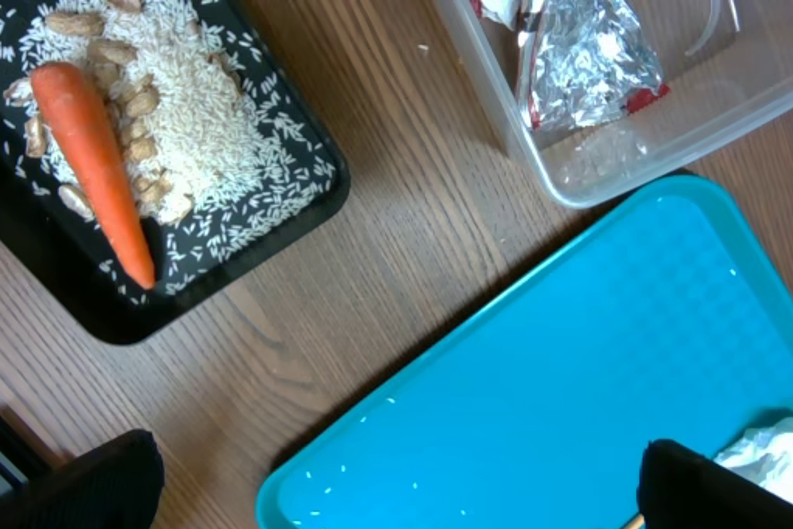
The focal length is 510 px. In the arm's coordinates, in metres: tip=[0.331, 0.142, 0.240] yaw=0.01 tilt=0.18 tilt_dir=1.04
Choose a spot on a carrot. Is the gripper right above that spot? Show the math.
Carrot: pixel (67, 98)
Where the gripper would land: (366, 218)
Offset right in the picture ≈ -0.156 m
Offset up in the picture ≈ 0.072 m
Picture right, in the arm's axes = (cos(yaw), sin(yaw)) = (cos(0.01), sin(0.01)) = (1.000, 0.010)
Picture up, in the arm's axes = (-sin(yaw), cos(yaw)) = (-0.010, 1.000)
Move = offset right × picture right + offset up × picture up = -0.156 × (1.000, 0.010) + 0.072 × (-0.010, 1.000) = (-0.157, 0.070) m
Goal = tip + move = (0.331, 0.142) + (-0.157, 0.070) = (0.174, 0.212) m
Length of the move = √((-0.157)² + 0.070²) = 0.172 m
Lined up (within 0.02 m)? 0.172 ≥ 0.02, so no
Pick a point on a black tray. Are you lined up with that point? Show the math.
Black tray: pixel (61, 248)
Where the gripper would land: (366, 218)
Offset right in the picture ≈ -0.191 m
Offset up in the picture ≈ -0.016 m
Picture right, in the arm's axes = (cos(yaw), sin(yaw)) = (cos(0.01), sin(0.01)) = (1.000, 0.010)
Picture up, in the arm's axes = (-sin(yaw), cos(yaw)) = (-0.010, 1.000)
Move = offset right × picture right + offset up × picture up = -0.191 × (1.000, 0.010) + (-0.016) × (-0.010, 1.000) = (-0.191, -0.018) m
Goal = tip + move = (0.331, 0.142) + (-0.191, -0.018) = (0.140, 0.124) m
Length of the move = √((-0.191)² + (-0.018)²) = 0.192 m
Lined up (within 0.02 m)? 0.192 ≥ 0.02, so no
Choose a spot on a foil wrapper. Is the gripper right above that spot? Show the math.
Foil wrapper: pixel (588, 67)
Where the gripper would land: (366, 218)
Offset right in the picture ≈ 0.124 m
Offset up in the picture ≈ 0.092 m
Picture right, in the arm's axes = (cos(yaw), sin(yaw)) = (cos(0.01), sin(0.01)) = (1.000, 0.010)
Picture up, in the arm's axes = (-sin(yaw), cos(yaw)) = (-0.010, 1.000)
Move = offset right × picture right + offset up × picture up = 0.124 × (1.000, 0.010) + 0.092 × (-0.010, 1.000) = (0.123, 0.093) m
Goal = tip + move = (0.331, 0.142) + (0.123, 0.093) = (0.454, 0.235) m
Length of the move = √(0.123² + 0.093²) = 0.154 m
Lined up (within 0.02 m)? 0.154 ≥ 0.02, so no
